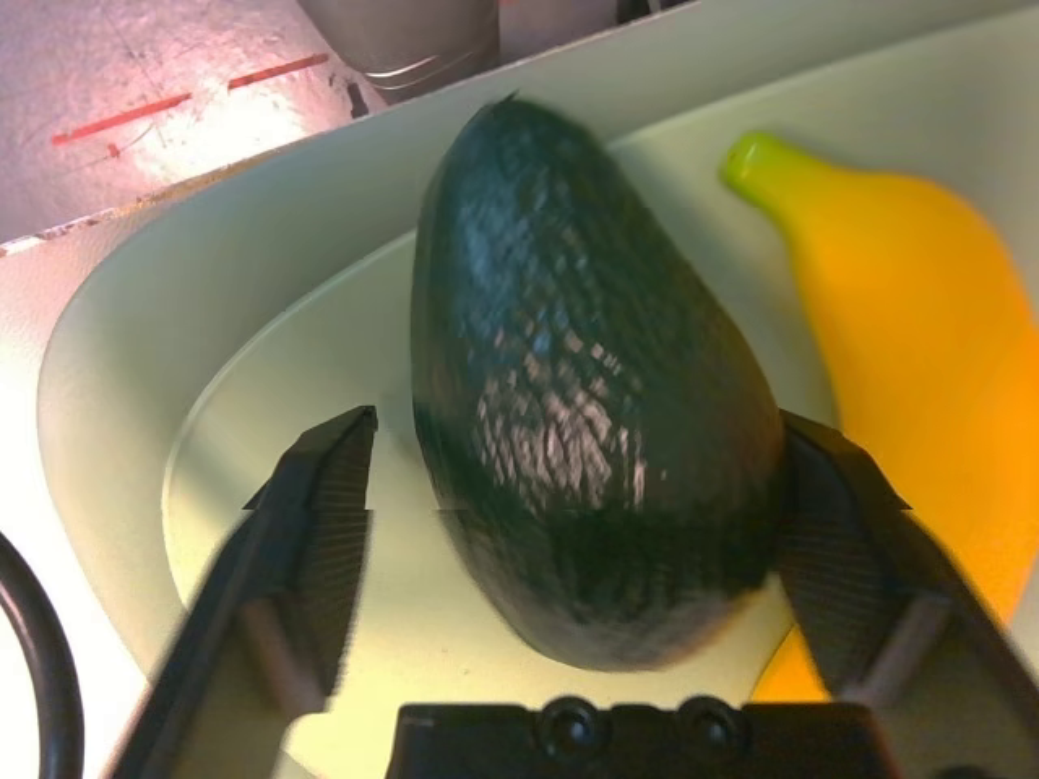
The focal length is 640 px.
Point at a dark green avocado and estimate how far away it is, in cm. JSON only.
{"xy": [586, 455], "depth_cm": 9.1}
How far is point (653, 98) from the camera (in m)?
0.123
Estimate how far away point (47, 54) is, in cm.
74.8
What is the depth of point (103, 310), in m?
0.136
